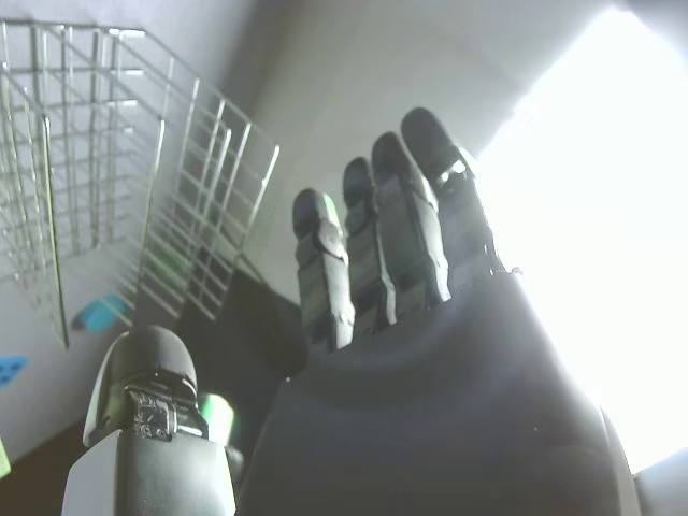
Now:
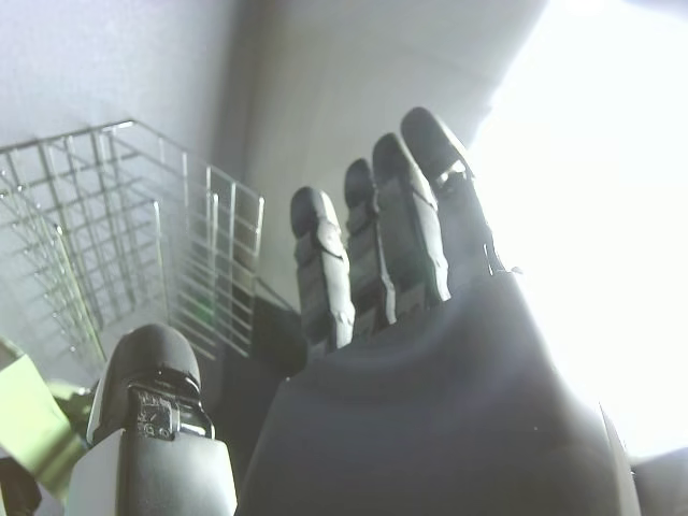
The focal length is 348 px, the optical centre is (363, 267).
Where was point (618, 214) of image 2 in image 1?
[606, 243]
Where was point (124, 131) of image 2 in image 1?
[132, 39]
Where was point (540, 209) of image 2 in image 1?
[536, 224]
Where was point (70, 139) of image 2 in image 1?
[70, 30]
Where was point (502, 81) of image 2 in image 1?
[530, 89]
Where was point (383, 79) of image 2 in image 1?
[414, 58]
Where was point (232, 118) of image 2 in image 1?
[247, 61]
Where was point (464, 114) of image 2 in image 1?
[486, 115]
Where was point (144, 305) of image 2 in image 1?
[109, 244]
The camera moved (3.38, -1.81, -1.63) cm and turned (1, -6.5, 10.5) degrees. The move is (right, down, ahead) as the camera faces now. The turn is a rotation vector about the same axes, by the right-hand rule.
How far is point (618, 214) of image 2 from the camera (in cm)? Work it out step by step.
Same point in image 1: (606, 243)
Lens distortion: small
With the camera's turn undone = (606, 243) rotated by (-1, 6.5, -10.5) degrees = (660, 196)
Disparity in x = 660 − 618 = 42 px
Pixels from centre = 660 − 363 = 297 px
Depth = (focal length × move right − pixels from centre × move ahead) ÷ disparity = (348 × 3.38 − 297 × (-1.63)) ÷ 42 = (1176.24 − (-484.11)) ÷ 42 = 1660.35 ÷ 42 = 39.5 cm
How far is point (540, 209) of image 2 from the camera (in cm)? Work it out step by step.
Same point in image 1: (536, 224)
Lens distortion: small
With the camera's turn undone = (536, 224) rotated by (-1, 6.5, -10.5) degrees = (576, 191)
Disparity in x = 576 − 540 = 36 px
Pixels from centre = 576 − 363 = 213 px
Depth = (focal length × move right − pixels from centre × move ahead) ÷ disparity = (348 × 3.38 − 213 × (-1.63)) ÷ 36 = (1176.24 − (-347.19)) ÷ 36 = 1523.43 ÷ 36 = 42.3 cm
